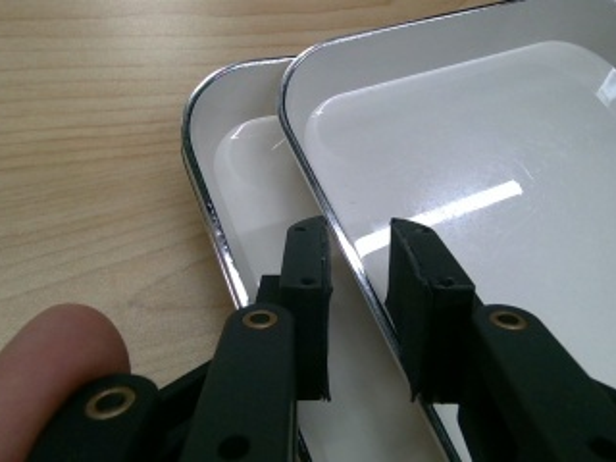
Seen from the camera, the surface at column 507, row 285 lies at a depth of 4.7 in.
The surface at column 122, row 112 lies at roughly 5.4 in from the camera.
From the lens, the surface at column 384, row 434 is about 3.6 in away.
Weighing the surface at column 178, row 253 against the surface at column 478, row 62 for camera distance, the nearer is the surface at column 178, row 253.
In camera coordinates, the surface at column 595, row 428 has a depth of 1.9 in.
